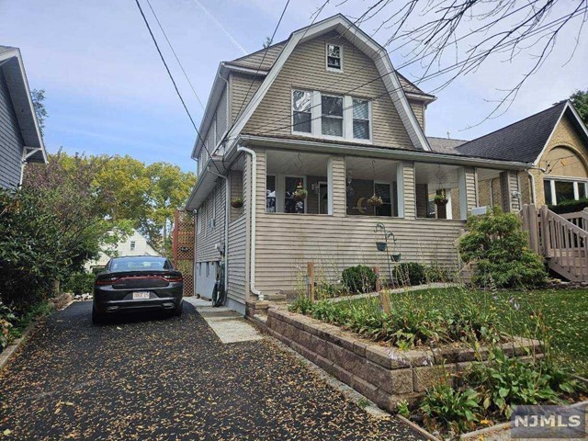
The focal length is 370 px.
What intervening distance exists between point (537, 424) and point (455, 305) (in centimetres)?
162

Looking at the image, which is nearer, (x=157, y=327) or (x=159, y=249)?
(x=157, y=327)

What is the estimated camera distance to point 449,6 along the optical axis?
305 cm

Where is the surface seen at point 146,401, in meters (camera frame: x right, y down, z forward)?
(-1.40, 1.71, 3.49)

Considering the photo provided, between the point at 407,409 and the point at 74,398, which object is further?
the point at 74,398

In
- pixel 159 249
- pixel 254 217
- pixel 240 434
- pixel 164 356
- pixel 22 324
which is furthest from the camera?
pixel 159 249

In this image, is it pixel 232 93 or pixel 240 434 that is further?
pixel 232 93

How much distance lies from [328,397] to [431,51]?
3.37 meters

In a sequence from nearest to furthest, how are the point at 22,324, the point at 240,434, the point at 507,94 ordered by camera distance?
1. the point at 240,434
2. the point at 507,94
3. the point at 22,324

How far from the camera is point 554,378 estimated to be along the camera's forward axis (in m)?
2.96

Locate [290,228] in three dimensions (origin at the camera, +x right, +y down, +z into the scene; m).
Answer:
(-0.08, 0.19, 9.12)

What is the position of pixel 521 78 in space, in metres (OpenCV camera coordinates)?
(2.01, -1.25, 3.25)

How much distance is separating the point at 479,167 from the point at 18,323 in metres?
12.2

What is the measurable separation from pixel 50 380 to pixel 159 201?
123ft

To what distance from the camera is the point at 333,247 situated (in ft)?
31.3

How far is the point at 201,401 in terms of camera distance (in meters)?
3.47

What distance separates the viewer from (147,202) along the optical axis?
38688 mm

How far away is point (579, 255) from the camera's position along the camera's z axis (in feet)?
27.2

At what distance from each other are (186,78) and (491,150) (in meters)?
15.0

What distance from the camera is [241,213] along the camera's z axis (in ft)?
35.0

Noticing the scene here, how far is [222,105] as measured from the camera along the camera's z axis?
13.3 meters

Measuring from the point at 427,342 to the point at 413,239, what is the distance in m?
7.37

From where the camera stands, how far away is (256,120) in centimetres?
1135
